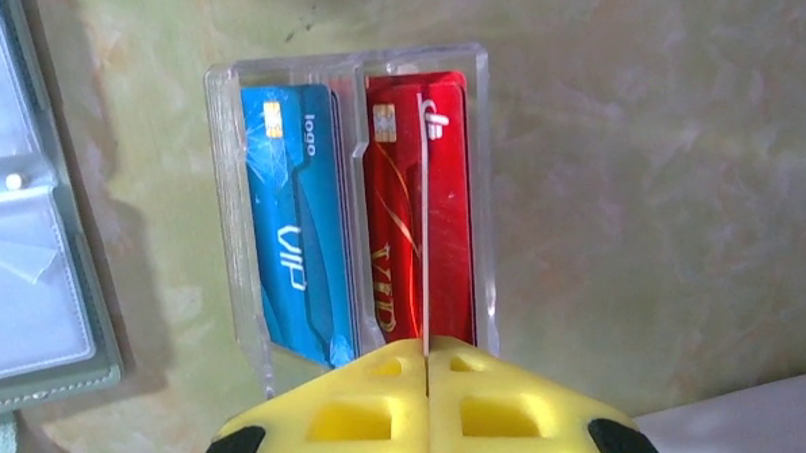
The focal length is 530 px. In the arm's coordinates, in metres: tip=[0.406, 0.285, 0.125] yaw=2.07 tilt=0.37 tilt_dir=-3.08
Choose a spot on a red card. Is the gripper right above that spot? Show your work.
Red card: pixel (446, 199)
Going straight down, the gripper lands at: (389, 260)
Error right in the image ≈ 0.015 m
Error up in the image ≈ 0.020 m
Image right, in the arm's axes = (cos(yaw), sin(yaw)) = (cos(2.07), sin(2.07)) = (-0.479, 0.878)
Image up, in the arm's axes = (-sin(yaw), cos(yaw)) = (-0.878, -0.479)
Move = error right × image right + error up × image up = 0.015 × (-0.479, 0.878) + 0.020 × (-0.878, -0.479) = (-0.025, 0.004) m
New position = tip + move = (0.406, 0.285) + (-0.025, 0.004) = (0.381, 0.289) m
Length of the move = √((-0.025)² + 0.004²) = 0.025 m
Lined up (within 0.02 m)? 0.025 ≥ 0.02, so no
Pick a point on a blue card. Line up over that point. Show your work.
Blue card: pixel (291, 226)
Going straight down, the gripper lands at: (389, 260)
Error right in the image ≈ -0.029 m
Error up in the image ≈ 0.009 m
Image right, in the arm's axes = (cos(yaw), sin(yaw)) = (cos(2.07), sin(2.07)) = (-0.479, 0.878)
Image up, in the arm's axes = (-sin(yaw), cos(yaw)) = (-0.878, -0.479)
Move = error right × image right + error up × image up = -0.029 × (-0.479, 0.878) + 0.009 × (-0.878, -0.479) = (0.006, -0.030) m
New position = tip + move = (0.406, 0.285) + (0.006, -0.030) = (0.412, 0.255) m
Length of the move = √(0.006² + (-0.030)²) = 0.031 m
Lined up before the move (within 0.02 m)? 0.031 ≥ 0.02, so no
